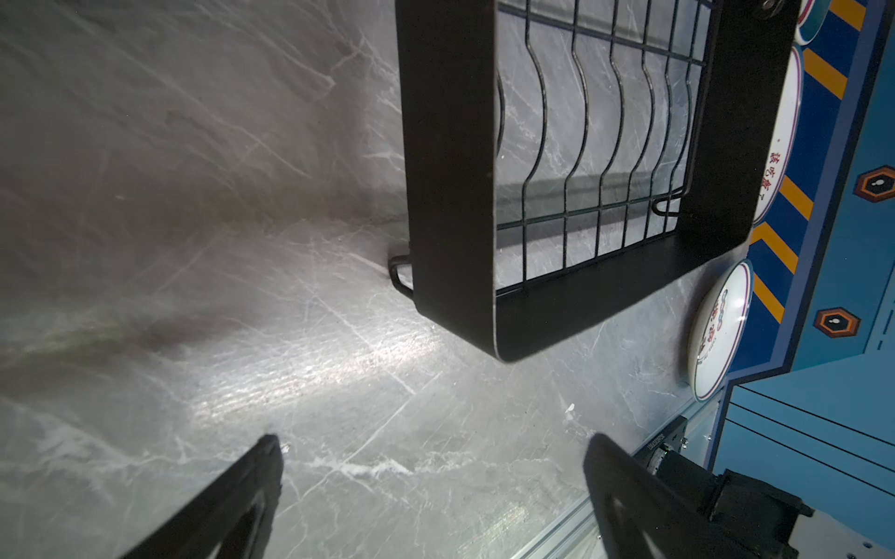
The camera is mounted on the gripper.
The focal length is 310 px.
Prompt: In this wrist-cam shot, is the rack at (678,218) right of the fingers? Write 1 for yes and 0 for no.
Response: 1

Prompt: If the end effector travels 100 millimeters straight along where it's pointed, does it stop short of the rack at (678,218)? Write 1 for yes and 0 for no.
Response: 1

